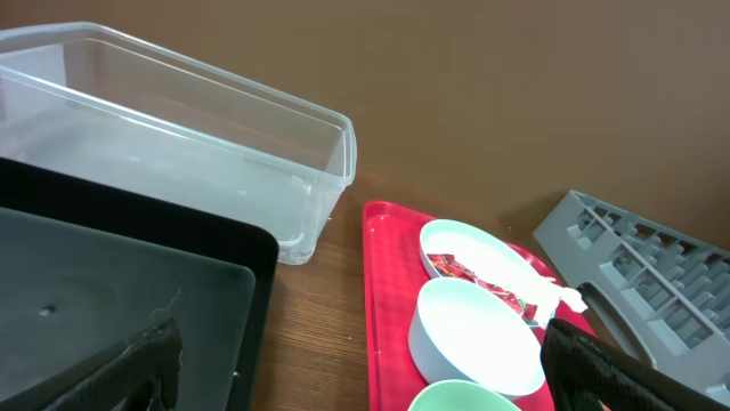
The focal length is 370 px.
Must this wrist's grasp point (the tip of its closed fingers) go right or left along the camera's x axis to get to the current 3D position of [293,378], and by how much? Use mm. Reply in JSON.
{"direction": "left", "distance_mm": 51}

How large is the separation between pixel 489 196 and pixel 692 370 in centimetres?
35.8

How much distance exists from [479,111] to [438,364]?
42.0 centimetres

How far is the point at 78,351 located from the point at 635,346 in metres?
0.547

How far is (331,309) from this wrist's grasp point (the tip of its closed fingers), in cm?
25.1

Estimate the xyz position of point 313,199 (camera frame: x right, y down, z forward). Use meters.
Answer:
(-0.046, -0.007, 0.330)

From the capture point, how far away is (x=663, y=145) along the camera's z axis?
2.022ft

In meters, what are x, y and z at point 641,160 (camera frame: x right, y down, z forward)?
(0.475, -0.080, 0.630)

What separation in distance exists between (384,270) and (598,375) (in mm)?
341

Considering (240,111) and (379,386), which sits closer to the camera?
(379,386)

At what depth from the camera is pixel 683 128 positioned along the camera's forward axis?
60.0 centimetres

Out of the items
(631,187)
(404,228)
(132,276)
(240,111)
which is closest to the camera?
(132,276)

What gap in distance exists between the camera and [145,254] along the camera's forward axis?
30.4 centimetres

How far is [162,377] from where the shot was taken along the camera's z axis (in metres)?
0.086

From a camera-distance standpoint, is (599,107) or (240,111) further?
(599,107)

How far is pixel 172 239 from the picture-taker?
0.315m

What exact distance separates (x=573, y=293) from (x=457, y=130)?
0.967 feet

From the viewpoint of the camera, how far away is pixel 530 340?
0.326 meters

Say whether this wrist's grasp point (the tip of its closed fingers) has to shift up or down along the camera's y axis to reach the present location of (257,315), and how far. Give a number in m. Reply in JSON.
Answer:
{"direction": "down", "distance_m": 0.050}

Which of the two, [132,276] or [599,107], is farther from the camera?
[599,107]

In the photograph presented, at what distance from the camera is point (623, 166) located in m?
0.634

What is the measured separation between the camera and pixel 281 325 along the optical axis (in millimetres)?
301

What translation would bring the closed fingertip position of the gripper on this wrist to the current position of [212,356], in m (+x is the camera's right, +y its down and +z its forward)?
(-0.104, 0.070, 0.159)

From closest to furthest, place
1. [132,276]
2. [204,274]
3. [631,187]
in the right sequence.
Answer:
[132,276] → [204,274] → [631,187]

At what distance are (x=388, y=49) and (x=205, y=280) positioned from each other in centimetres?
39.7

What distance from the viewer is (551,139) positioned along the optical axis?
606mm

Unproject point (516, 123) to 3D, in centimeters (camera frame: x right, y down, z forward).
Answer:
(24.1, -13.3, 58.9)
